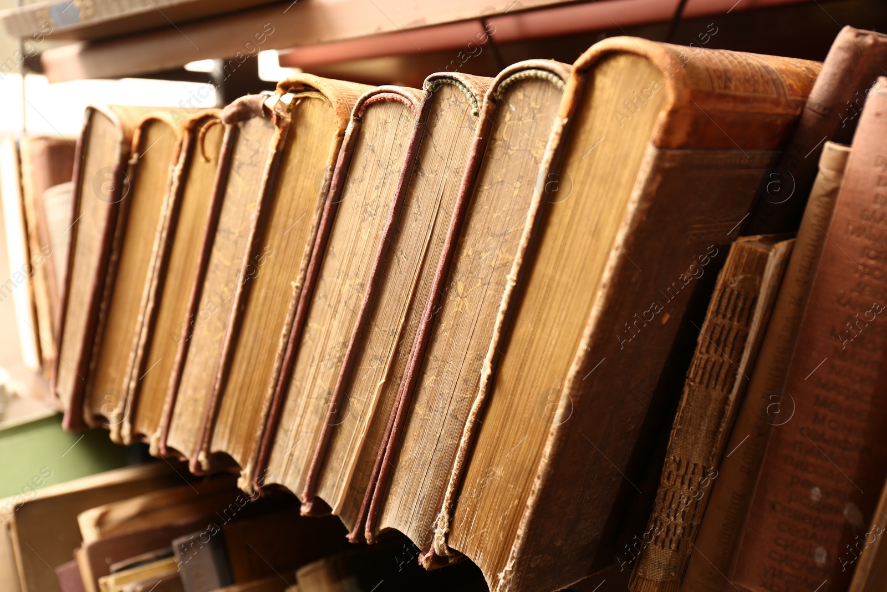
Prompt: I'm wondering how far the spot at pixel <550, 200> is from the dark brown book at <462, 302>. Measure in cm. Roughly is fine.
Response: I get 4 centimeters.

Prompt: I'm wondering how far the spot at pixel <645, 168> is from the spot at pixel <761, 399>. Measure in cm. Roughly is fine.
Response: I get 7 centimeters.

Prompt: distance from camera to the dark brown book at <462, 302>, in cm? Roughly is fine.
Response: Around 27 centimeters.

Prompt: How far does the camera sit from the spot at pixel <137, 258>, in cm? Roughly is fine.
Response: 39 centimeters.

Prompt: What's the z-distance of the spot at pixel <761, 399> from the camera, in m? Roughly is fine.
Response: The spot at pixel <761, 399> sits about 0.25 meters away.

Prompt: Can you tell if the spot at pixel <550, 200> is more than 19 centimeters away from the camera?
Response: yes

